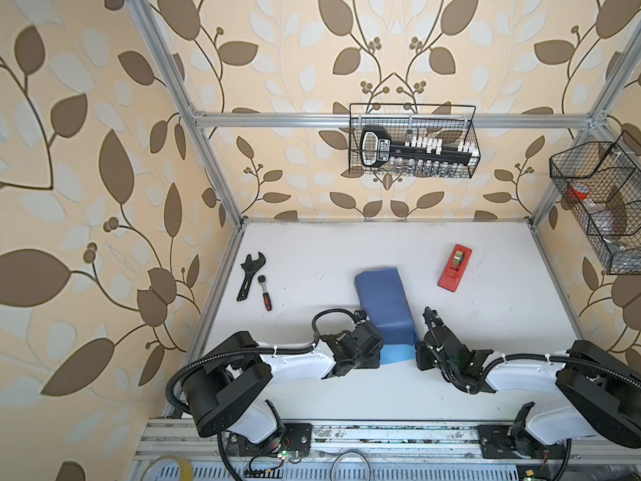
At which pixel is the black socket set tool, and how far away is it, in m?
(415, 156), 0.868 m
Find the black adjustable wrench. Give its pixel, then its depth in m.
(249, 267), 1.073 m
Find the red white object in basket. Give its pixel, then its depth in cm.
(577, 192), 81.5 cm
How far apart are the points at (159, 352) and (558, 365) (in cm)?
92.3
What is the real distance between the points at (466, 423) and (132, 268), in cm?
89.2
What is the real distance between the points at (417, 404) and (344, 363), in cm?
29.8
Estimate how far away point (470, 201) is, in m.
1.198
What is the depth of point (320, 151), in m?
1.019
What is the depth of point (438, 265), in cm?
107.3
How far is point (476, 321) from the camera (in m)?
0.959
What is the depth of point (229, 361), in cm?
46.8
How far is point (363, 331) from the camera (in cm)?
69.3
